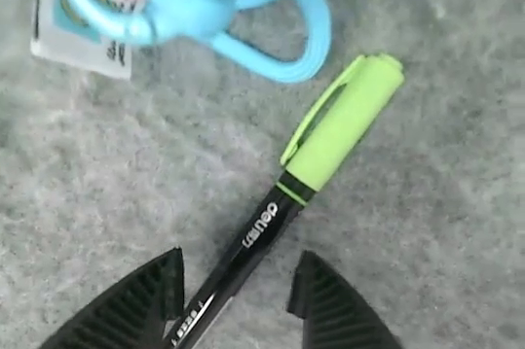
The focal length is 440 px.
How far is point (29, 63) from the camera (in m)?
0.123
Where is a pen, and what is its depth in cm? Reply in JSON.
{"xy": [314, 154], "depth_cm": 12.2}
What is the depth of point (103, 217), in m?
0.135
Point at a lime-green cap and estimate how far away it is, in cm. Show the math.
Position in the image: (370, 81)
Opposite edges: (295, 177), (387, 55)
Size in pixels = √((387 − 295)² + (177 − 55)²) = 153 px
Real size ≈ 4.1 cm
Distance = focal length × real size ÷ size in pixels = 440 × 4.1 ÷ 153 = 11.8 cm
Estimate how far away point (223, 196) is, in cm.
13.5
